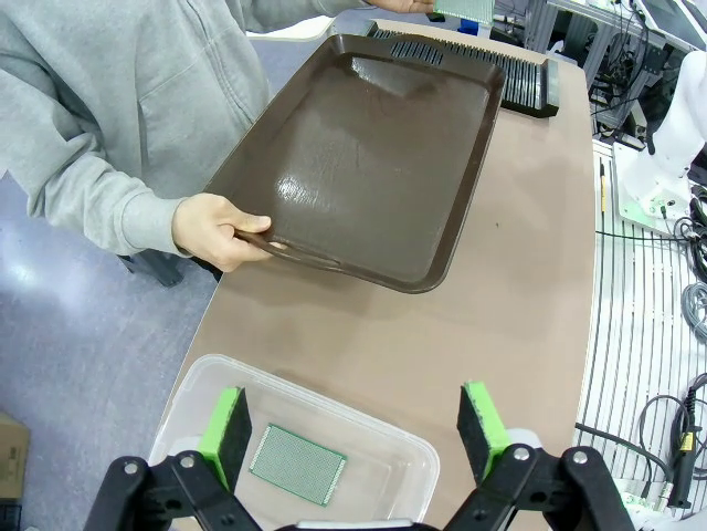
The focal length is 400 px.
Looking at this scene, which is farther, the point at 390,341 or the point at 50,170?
the point at 390,341

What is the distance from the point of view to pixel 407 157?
50.5 centimetres

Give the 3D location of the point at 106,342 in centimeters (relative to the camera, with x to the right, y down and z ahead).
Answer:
(-104.9, 30.1, 144.3)

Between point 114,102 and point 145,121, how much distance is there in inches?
2.48

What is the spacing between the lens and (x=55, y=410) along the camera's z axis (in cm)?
131.3

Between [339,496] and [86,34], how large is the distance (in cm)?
68.7

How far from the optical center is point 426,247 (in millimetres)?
448

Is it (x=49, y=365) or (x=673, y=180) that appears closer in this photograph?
(x=673, y=180)

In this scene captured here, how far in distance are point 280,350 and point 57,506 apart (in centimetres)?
155.3

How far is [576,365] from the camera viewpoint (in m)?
0.535

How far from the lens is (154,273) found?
1407mm

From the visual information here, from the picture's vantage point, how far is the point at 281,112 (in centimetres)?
56.2

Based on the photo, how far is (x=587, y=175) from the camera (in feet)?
2.226

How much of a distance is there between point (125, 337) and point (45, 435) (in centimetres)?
63.1

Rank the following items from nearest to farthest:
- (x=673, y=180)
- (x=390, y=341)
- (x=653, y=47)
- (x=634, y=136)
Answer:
1. (x=390, y=341)
2. (x=673, y=180)
3. (x=653, y=47)
4. (x=634, y=136)

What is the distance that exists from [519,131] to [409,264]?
482mm

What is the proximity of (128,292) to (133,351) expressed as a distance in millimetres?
270

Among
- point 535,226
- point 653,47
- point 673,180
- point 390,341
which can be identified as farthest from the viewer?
point 653,47

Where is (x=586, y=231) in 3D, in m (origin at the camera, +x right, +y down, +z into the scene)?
(0.413, -0.070, 0.628)

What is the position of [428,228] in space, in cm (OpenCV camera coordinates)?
(8.6, -5.0, 45.8)

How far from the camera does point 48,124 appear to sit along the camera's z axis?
1.220 ft

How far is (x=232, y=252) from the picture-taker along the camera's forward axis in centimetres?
42.1

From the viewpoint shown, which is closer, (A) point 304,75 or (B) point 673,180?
(A) point 304,75
